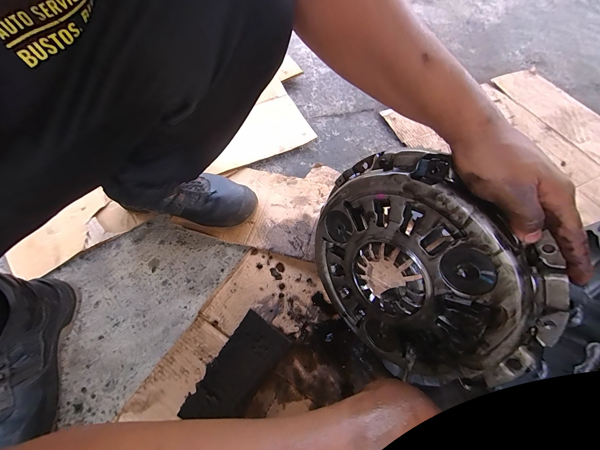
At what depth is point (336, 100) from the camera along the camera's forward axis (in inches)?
30.56

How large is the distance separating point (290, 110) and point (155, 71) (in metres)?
0.561

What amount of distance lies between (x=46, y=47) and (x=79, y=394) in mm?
482

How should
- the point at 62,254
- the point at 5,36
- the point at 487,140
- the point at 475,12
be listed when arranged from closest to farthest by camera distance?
the point at 5,36 < the point at 487,140 < the point at 62,254 < the point at 475,12

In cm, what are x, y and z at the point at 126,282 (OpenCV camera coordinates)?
(-33.3, 11.0, 48.8)

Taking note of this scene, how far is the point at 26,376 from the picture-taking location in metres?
0.348

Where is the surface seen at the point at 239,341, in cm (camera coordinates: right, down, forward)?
(-9.2, 17.7, 38.5)

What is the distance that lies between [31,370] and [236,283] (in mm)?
297

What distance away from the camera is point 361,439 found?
16.1 cm

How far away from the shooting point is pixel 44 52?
0.162 meters

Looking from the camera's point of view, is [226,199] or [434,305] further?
[226,199]

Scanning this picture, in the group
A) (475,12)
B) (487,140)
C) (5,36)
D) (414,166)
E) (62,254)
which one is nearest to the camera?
(5,36)

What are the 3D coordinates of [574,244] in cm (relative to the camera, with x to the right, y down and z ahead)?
(22.9, 1.6, 21.2)

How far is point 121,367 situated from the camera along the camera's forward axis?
1.366 feet

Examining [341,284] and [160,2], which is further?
[341,284]

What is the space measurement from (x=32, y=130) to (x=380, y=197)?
13.09 inches

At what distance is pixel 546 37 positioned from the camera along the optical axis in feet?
3.360

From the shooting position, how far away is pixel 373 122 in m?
0.734

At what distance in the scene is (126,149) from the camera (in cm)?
30.8

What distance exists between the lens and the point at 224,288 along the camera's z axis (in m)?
0.477

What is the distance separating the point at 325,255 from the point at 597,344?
429mm

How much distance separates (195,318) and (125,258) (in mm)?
201
